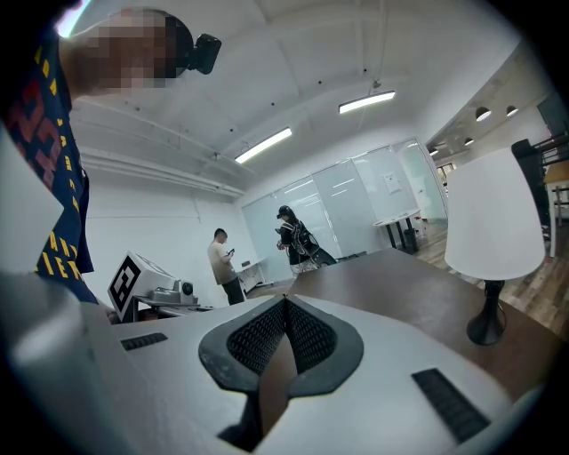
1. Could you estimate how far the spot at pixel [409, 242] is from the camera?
2.22 m.
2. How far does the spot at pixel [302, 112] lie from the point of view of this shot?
2.32 m.
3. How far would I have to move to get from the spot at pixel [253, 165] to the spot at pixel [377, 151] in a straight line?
3.21 m.
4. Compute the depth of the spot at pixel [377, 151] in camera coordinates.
2.57 m.
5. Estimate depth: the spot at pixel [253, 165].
3.49 m.
